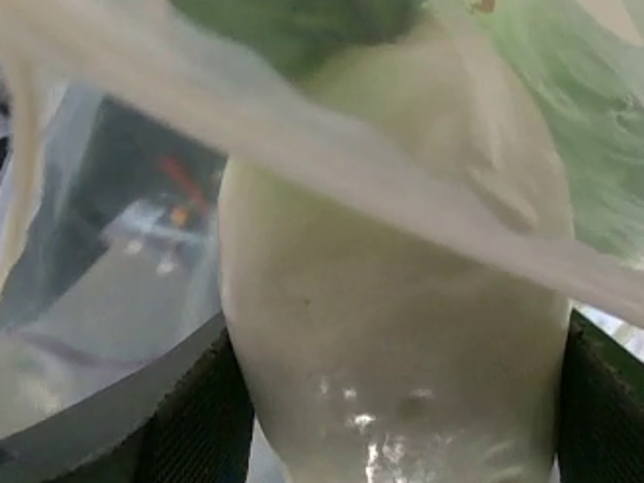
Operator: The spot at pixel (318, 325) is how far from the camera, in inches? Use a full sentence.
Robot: From the lens, the spot at pixel (318, 325) is about 4.3 in away.
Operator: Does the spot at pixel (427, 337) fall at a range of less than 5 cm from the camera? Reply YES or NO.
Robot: NO
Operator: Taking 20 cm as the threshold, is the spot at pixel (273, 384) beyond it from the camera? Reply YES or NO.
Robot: NO
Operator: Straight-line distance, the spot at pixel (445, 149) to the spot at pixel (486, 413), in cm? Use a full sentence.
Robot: The vector from the spot at pixel (445, 149) to the spot at pixel (486, 413) has a length of 4.1 cm.
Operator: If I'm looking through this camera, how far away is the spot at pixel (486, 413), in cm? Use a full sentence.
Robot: The spot at pixel (486, 413) has a depth from the camera of 11.3 cm.
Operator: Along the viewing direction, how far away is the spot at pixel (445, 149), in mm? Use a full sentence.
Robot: In this image, the depth of the spot at pixel (445, 149) is roughly 100 mm.
